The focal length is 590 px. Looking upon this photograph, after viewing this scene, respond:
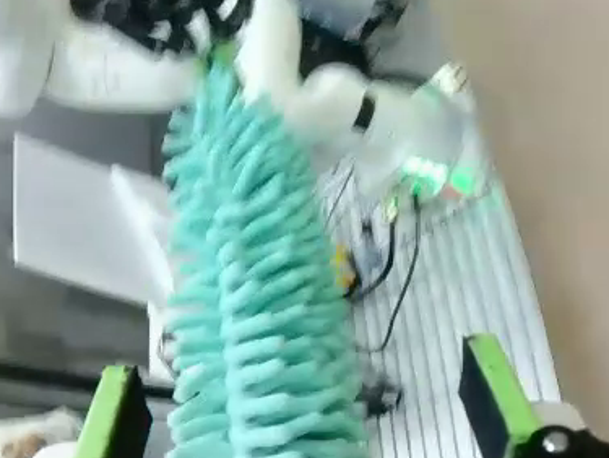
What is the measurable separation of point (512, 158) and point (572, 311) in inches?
7.59

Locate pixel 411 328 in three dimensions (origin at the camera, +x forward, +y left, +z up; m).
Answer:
(0.894, -0.167, -0.156)

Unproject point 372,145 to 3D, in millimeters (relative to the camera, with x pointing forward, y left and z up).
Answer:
(838, -99, 120)

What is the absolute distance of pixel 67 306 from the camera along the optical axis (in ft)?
8.915

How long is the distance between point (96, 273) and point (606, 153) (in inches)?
26.28

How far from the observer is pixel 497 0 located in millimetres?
690

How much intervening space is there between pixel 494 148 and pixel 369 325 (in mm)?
420

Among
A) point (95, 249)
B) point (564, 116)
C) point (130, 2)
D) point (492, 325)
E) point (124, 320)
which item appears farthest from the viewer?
point (124, 320)

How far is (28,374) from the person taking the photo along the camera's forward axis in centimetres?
50.5

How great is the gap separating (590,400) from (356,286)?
0.556 metres

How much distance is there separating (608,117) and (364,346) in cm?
57.3

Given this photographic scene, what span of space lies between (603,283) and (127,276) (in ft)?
2.094

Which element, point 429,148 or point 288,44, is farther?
point 429,148

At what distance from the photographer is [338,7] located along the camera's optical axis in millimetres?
2253

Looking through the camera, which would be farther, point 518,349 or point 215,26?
point 518,349

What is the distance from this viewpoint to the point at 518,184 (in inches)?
24.30

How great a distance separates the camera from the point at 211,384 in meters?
0.227

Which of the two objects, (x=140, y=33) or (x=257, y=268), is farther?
(x=140, y=33)

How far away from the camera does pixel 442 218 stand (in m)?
0.887

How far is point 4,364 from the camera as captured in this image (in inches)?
19.36

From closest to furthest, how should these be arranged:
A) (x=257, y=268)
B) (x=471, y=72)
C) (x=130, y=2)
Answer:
(x=257, y=268) → (x=130, y=2) → (x=471, y=72)

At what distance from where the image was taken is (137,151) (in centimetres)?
332.0

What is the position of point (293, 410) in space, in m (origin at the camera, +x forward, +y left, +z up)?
(0.214, 0.004, -0.068)
